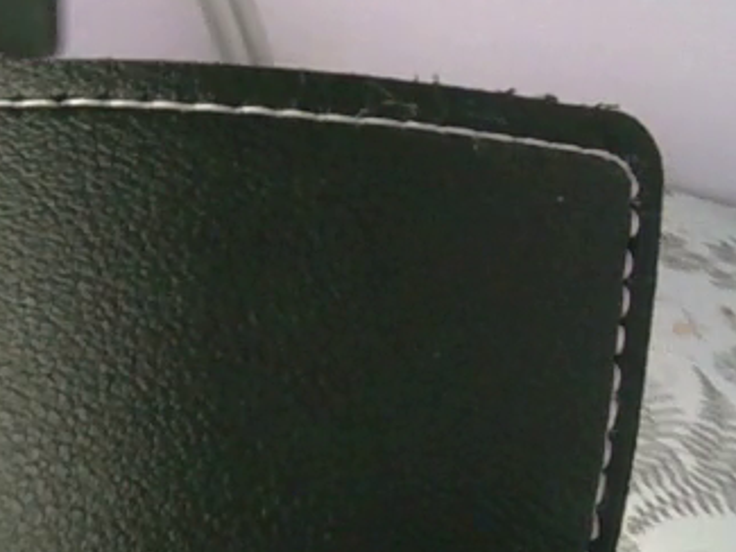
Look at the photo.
Query: How far off is the spot at [23, 259] from whoever took this picture? Give it in cm.
Result: 6.2
Query: The spot at [395, 360] — depth? Give it in cm.
Result: 7.0
Query: How far is the spot at [118, 247] from me, looking through this camera? Give it in cm.
Result: 6.3
Query: Tell me the distance from the camera to the spot at [257, 329]. Give it in cm.
Result: 6.5
Query: Can you tell if the spot at [227, 39] is more than 43 cm away from the camera?
Result: Yes
